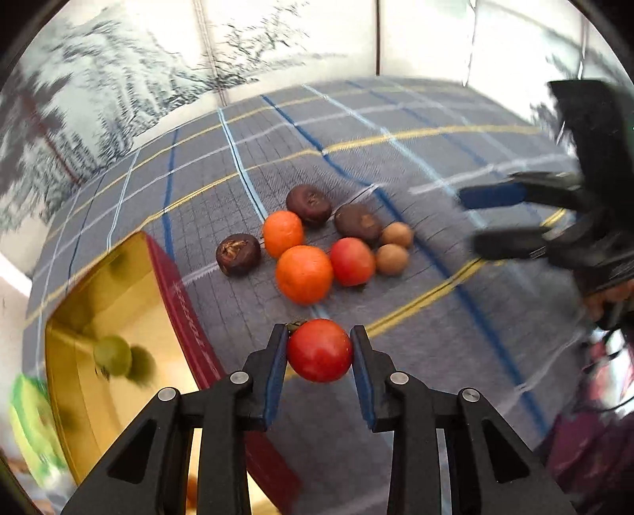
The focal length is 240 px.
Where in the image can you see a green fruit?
[113, 355]

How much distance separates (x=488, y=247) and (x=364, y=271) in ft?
0.276

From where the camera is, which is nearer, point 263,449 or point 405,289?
point 263,449

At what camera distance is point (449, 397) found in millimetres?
66

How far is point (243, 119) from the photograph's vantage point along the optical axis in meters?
0.374

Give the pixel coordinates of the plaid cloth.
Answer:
(396, 119)

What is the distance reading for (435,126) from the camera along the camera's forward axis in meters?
0.320

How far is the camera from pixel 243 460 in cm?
4.8

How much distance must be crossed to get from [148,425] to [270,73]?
0.744 metres

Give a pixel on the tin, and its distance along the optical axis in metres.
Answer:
(186,317), 0.150 metres

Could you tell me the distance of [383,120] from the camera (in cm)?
33.0

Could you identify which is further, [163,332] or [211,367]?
[163,332]

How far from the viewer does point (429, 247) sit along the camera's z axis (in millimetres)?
186

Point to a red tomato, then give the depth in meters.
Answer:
(319, 350), 0.104 meters

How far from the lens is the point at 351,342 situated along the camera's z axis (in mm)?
109

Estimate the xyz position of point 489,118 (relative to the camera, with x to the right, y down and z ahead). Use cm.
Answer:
(39.0, -34.0, 36.9)

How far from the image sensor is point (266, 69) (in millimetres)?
489

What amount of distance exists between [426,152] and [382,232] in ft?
0.587

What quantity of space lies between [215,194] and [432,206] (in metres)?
0.228

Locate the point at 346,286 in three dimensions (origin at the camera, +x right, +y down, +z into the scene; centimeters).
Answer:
(2.1, 1.3, 17.2)

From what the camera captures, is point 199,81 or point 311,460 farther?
point 199,81
